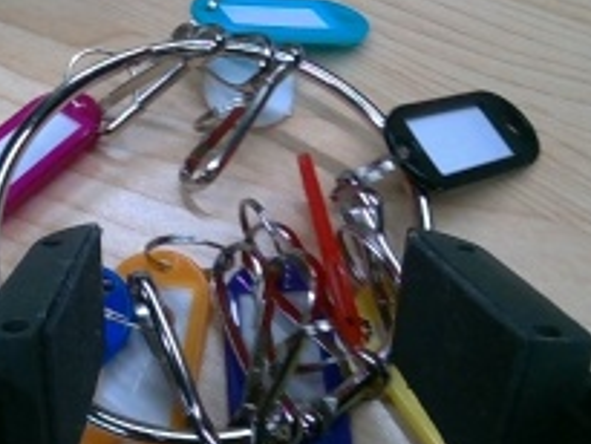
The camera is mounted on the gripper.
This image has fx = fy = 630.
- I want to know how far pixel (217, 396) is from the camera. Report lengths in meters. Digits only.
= 0.118
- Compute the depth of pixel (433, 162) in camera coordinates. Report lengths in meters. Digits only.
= 0.133
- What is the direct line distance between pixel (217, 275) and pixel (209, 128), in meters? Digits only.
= 0.040
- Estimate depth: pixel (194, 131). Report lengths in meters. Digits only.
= 0.150
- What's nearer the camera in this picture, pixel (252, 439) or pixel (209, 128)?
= pixel (252, 439)
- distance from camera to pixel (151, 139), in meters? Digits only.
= 0.147
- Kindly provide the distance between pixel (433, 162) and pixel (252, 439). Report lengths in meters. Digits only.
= 0.066
